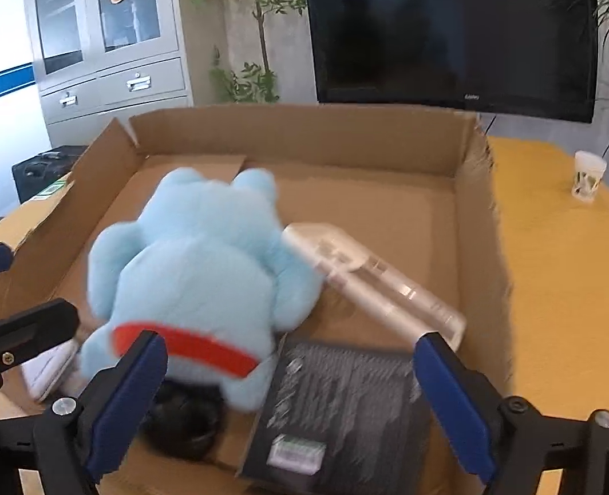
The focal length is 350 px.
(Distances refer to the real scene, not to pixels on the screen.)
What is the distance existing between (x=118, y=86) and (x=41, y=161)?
1.369 ft

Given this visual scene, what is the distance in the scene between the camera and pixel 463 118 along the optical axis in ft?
1.083

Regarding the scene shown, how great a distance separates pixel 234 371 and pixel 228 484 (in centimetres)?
8.2

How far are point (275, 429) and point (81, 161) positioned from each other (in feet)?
1.267

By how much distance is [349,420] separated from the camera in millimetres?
190

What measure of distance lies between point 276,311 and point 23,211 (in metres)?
0.771

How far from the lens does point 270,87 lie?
135.8 centimetres

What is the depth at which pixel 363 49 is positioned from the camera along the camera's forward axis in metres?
1.107

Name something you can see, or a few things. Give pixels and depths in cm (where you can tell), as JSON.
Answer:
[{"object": "cardboard box", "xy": [477, 194], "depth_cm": 28.9}, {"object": "blue plush toy", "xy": [190, 269], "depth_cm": 22.8}, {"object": "phone case", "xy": [373, 278]}, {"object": "black packet", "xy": [337, 418], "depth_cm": 19.2}]

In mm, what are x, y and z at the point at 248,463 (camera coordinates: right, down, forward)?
(-32, 129, 179)

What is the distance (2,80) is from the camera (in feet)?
3.170

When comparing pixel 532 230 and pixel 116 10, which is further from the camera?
pixel 116 10

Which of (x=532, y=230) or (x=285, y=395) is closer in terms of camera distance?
(x=285, y=395)

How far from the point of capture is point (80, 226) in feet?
1.240

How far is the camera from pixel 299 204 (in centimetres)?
38.2

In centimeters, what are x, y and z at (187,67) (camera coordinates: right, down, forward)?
(-39.7, -61.3, 104.4)

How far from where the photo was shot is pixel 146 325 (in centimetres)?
20.7

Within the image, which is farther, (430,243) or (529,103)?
(529,103)
